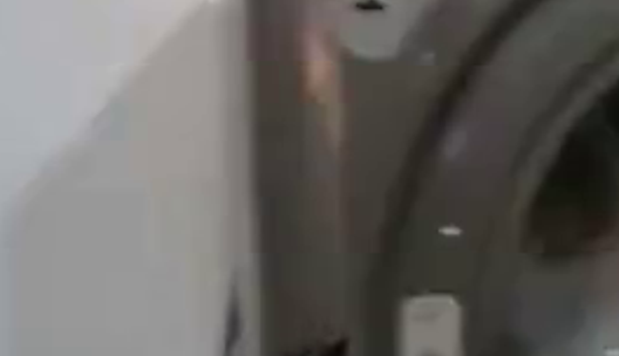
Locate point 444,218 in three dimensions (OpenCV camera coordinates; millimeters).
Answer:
(80, 24, 456)

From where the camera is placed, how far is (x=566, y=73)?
467 millimetres

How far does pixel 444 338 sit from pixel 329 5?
20.5cm

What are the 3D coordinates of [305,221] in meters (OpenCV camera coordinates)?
(0.000, 0.024, 0.449)

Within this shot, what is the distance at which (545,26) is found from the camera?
458mm

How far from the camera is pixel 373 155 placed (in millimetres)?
445

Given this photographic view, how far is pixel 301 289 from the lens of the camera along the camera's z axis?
0.45 meters

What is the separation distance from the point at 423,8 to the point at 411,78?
0.04 metres

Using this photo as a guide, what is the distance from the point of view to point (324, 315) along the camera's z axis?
1.464ft

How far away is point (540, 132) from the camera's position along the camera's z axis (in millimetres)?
467

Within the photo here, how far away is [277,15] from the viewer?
45.9 cm

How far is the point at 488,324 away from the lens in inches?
18.23

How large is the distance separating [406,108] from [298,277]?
0.11m

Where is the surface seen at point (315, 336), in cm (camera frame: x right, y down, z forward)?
(0.5, 8.9, 44.9)

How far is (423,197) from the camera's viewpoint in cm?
45.2

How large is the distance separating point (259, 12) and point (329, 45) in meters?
0.05
